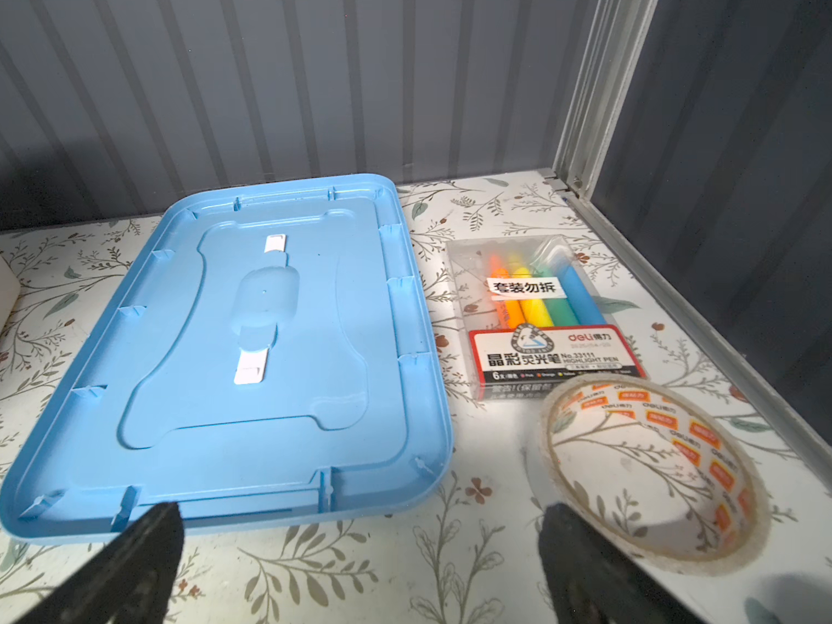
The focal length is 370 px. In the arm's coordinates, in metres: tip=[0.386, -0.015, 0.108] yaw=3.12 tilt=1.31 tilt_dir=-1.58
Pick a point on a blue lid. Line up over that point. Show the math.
Blue lid: pixel (273, 281)
Going straight down, the gripper lands at: (372, 617)
Error right in the image ≈ -0.077 m
Error up in the image ≈ 0.213 m
Image right, in the arm's axes = (cos(yaw), sin(yaw)) = (cos(3.12), sin(3.12)) = (-1.000, 0.022)
Image up, in the arm's axes = (-sin(yaw), cos(yaw)) = (-0.022, -1.000)
Move = error right × image right + error up × image up = -0.077 × (-1.000, 0.022) + 0.213 × (-0.022, -1.000) = (0.072, -0.215) m
Target = tip + move = (0.386, -0.015) + (0.072, -0.215) = (0.458, -0.230) m
Distance to move = √(0.072² + (-0.215)²) = 0.227 m
Already lined up (within 0.02 m)? 0.227 ≥ 0.02, so no
